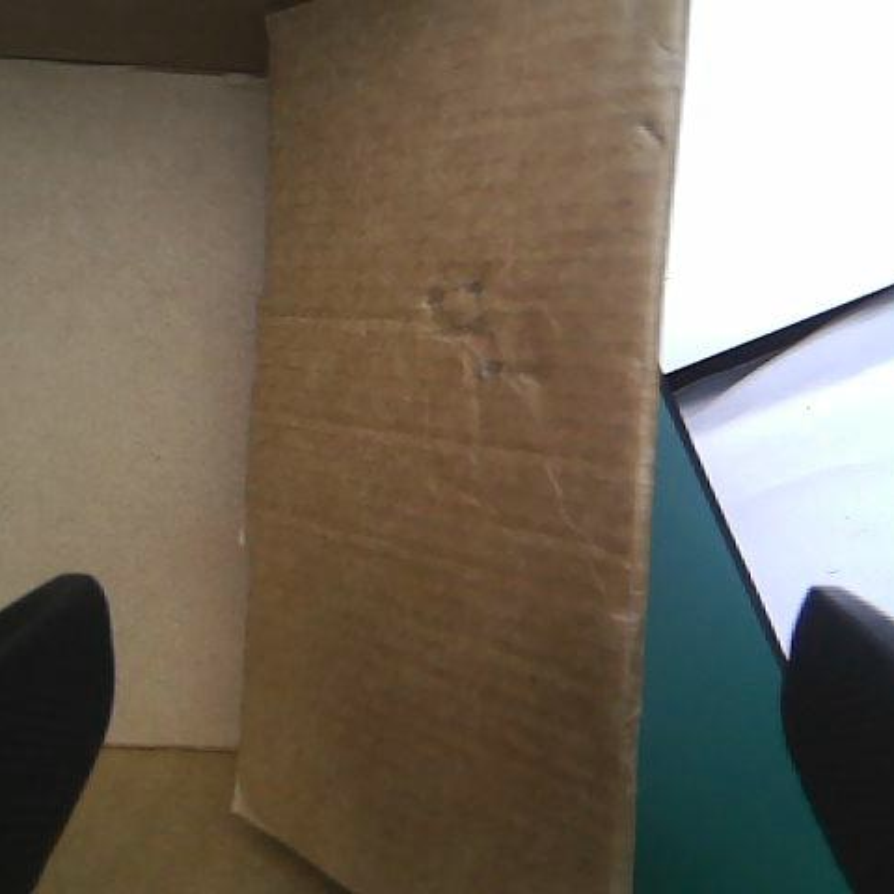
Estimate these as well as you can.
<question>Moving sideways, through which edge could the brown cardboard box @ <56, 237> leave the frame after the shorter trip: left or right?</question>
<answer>left</answer>
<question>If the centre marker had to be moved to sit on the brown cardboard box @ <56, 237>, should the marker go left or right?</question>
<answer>left</answer>
